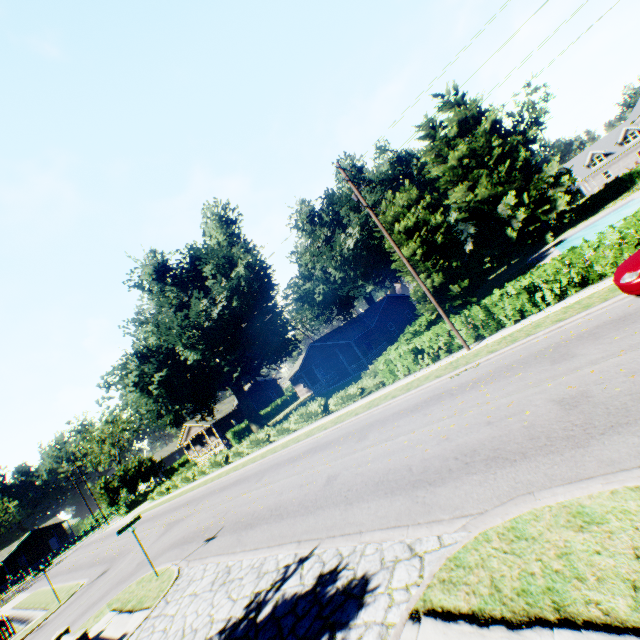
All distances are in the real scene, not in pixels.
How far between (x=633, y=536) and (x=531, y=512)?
134cm

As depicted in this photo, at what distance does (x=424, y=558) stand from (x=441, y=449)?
356cm

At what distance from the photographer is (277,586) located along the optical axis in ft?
24.4

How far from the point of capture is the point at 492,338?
1552cm

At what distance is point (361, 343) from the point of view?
39625mm

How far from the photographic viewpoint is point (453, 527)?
19.2 ft

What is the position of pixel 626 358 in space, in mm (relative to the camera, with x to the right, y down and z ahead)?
(7142, 897, 7457)

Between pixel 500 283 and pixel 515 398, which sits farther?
pixel 500 283

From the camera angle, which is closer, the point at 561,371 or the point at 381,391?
the point at 561,371

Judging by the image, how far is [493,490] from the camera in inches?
241

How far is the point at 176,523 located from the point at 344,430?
13.8 meters

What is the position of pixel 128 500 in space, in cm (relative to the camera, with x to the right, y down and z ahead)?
(-3924, 3698, 6556)

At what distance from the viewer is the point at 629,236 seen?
41.4 ft

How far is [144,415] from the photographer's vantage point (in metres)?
38.6

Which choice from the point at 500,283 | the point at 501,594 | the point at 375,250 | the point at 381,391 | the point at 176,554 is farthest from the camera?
the point at 375,250

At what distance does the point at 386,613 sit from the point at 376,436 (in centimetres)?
810

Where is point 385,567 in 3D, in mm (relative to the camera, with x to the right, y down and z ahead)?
(1219, 4604, 5953)

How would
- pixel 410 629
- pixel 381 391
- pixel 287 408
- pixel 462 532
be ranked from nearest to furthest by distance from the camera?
pixel 410 629
pixel 462 532
pixel 381 391
pixel 287 408

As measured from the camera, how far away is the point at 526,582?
13.5 feet

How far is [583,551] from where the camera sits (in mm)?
4031

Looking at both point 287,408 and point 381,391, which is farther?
point 287,408

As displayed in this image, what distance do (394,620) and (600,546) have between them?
3.03 metres

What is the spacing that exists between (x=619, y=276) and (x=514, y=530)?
31.3ft
